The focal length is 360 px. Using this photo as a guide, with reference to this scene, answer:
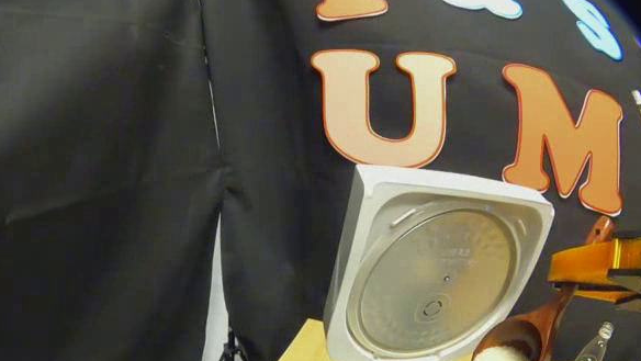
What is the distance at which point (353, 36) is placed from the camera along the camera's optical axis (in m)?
0.81

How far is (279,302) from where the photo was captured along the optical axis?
0.98 meters

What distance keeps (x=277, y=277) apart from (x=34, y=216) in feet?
2.31

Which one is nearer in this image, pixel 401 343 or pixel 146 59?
pixel 401 343

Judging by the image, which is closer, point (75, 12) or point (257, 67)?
point (75, 12)

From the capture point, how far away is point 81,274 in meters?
0.50

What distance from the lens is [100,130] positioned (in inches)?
21.45

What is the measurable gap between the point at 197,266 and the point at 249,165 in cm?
34.8

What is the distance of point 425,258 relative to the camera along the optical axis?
32.8cm

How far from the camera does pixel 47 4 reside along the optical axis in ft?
1.40

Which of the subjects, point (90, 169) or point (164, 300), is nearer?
point (90, 169)

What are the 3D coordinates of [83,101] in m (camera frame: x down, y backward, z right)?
(-0.180, -0.506, -0.395)

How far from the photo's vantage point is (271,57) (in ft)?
2.98

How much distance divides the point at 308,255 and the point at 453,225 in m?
0.68

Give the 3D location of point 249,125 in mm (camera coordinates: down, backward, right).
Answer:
(-169, -932, -183)

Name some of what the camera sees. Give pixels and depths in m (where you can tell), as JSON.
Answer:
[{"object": "white rice cooker", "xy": [434, 278], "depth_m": 0.338}, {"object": "wooden spoon", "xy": [518, 343]}]

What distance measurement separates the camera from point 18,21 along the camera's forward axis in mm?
372

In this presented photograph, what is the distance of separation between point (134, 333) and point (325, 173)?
2.110ft
